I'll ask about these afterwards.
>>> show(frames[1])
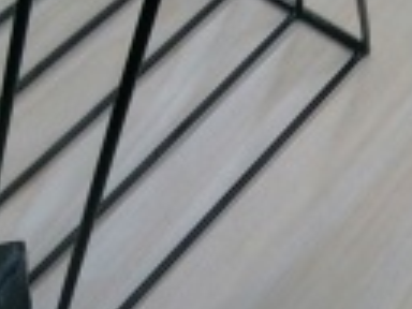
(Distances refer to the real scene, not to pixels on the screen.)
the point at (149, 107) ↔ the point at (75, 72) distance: 35 millimeters
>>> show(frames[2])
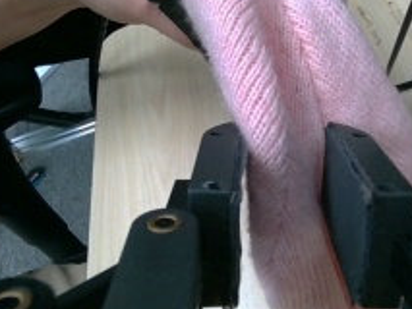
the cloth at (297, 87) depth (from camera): 120 millimeters
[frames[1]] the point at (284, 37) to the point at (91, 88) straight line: 84 millimeters
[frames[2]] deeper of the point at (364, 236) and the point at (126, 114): the point at (126, 114)
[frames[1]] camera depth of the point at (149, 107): 282 millimeters
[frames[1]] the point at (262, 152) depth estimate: 269 millimeters
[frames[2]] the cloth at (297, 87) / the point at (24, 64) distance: 387 millimeters
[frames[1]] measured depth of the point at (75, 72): 291 millimeters
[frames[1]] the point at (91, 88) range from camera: 287 millimeters
